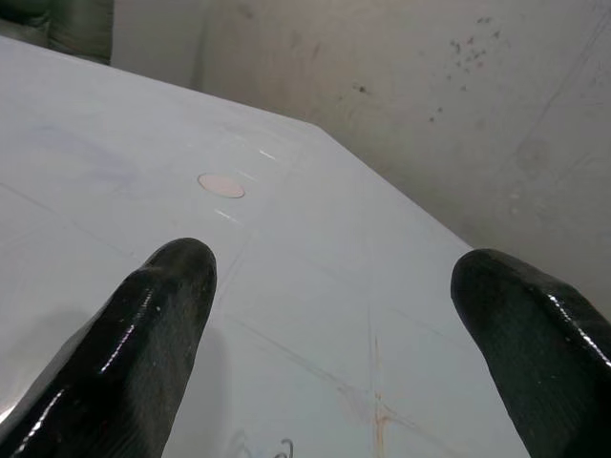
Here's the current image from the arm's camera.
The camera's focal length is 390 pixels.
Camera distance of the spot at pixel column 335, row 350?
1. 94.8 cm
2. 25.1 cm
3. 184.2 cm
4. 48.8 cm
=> 2.
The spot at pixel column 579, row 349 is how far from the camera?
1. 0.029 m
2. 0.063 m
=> 2.
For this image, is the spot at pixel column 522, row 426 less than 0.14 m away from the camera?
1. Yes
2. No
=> 1.
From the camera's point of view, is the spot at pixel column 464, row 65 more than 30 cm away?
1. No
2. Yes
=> 2.
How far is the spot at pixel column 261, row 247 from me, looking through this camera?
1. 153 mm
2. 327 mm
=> 2.
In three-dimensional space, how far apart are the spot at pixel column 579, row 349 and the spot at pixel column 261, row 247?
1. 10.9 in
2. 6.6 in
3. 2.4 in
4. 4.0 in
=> 1.
